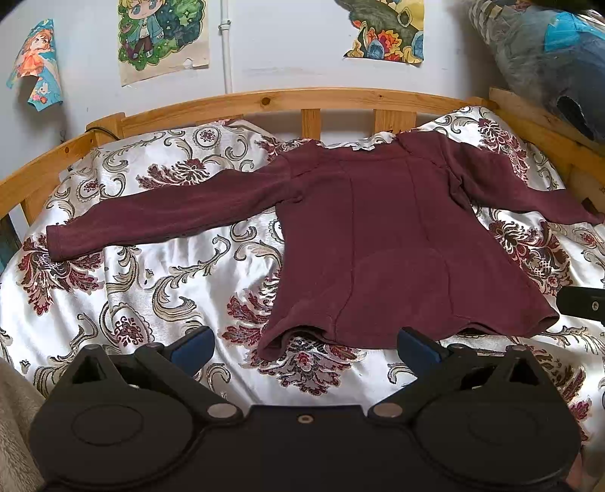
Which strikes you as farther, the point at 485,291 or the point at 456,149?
the point at 456,149

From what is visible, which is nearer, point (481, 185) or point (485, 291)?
point (485, 291)

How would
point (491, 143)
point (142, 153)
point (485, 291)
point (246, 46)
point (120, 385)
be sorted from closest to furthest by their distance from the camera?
point (120, 385) < point (485, 291) < point (142, 153) < point (491, 143) < point (246, 46)

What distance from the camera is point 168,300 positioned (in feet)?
1.010

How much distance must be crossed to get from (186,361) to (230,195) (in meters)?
0.391

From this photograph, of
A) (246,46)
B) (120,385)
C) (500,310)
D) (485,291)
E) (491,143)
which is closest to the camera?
(120,385)

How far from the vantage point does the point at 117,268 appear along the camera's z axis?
0.294 m

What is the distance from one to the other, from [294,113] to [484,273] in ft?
1.833

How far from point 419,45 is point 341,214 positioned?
0.614m

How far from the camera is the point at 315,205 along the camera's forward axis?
0.468 m

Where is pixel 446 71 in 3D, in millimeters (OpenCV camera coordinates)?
(420, -565, 623)

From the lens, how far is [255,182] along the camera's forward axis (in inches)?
19.33

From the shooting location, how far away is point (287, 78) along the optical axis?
61.9cm

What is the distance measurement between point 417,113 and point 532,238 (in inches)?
18.81

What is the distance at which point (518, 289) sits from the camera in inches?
11.71

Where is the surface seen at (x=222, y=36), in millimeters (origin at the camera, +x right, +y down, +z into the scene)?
(-208, -568, 521)

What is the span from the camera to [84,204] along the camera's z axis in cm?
34.9

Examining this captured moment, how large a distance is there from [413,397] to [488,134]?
0.676 metres

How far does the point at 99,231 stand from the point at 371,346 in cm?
37.7

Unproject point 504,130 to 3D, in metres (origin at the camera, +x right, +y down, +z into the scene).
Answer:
(0.480, -0.316, 0.500)

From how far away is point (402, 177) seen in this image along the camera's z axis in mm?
501

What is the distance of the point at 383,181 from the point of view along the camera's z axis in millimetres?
498

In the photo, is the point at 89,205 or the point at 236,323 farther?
the point at 89,205
